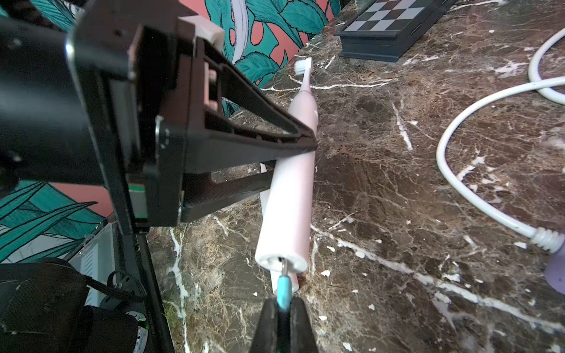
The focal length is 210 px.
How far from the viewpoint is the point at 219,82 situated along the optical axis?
104 millimetres

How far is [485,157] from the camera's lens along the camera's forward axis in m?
0.203

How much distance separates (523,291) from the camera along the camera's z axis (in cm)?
14.1

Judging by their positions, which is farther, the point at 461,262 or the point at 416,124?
the point at 416,124

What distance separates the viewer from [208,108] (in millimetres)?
83

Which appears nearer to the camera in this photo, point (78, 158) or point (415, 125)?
point (78, 158)

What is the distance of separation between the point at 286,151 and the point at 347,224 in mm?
136

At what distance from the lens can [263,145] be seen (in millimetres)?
101

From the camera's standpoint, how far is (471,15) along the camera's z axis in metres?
0.333

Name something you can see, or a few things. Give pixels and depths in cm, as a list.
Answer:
- teal charging plug (283, 288): 8.8 cm

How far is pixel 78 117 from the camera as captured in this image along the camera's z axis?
0.071 metres

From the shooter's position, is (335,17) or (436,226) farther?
(335,17)

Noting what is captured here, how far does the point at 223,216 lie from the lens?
305mm

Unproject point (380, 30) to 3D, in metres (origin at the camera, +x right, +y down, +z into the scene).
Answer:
(0.154, -0.213, 0.346)

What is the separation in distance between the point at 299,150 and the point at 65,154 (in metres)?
0.100

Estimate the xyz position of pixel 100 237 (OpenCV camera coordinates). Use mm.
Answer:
(-362, 113, 417)

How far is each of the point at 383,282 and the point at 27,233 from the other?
596 millimetres

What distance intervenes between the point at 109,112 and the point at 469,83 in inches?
13.71
